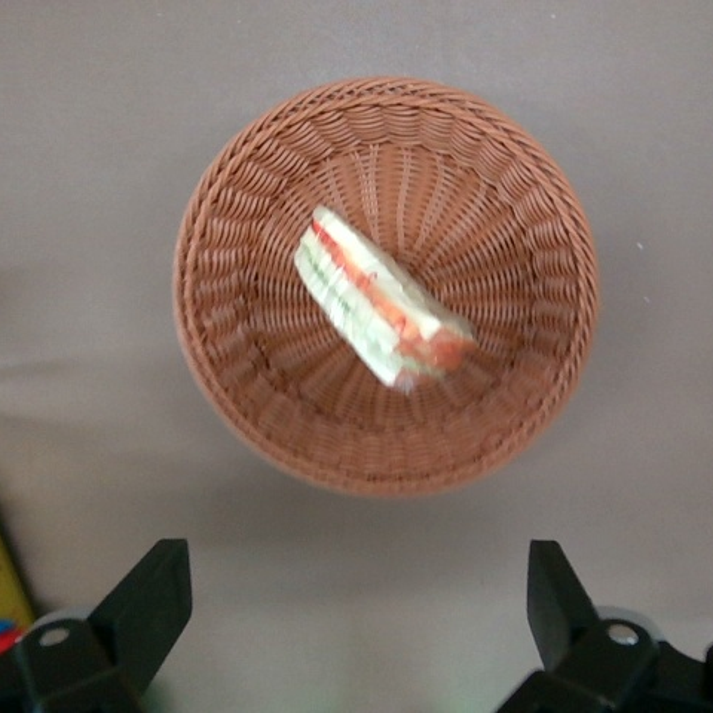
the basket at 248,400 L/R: left
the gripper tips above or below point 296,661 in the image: above
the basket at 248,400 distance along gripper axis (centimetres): 27.9
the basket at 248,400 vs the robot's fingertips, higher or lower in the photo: higher
